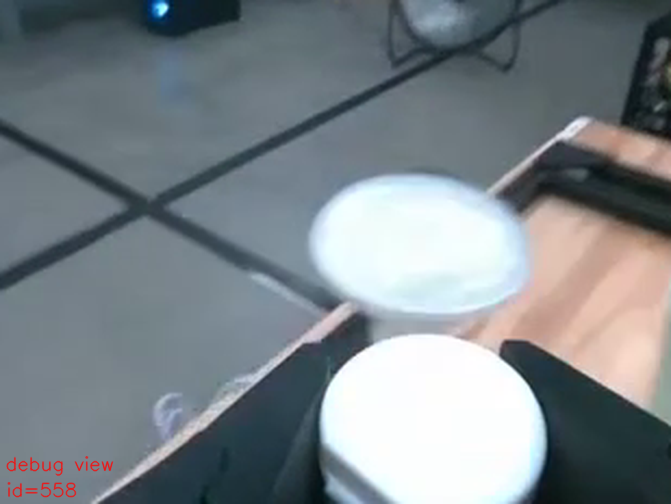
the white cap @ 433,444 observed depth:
0.08 metres
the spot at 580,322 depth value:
0.51 metres
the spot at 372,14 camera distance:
3.80 metres
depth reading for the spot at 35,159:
2.44 metres
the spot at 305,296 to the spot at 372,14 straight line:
2.40 metres
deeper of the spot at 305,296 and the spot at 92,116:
The spot at 92,116
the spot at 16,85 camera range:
2.95 metres
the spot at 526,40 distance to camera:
3.50 metres
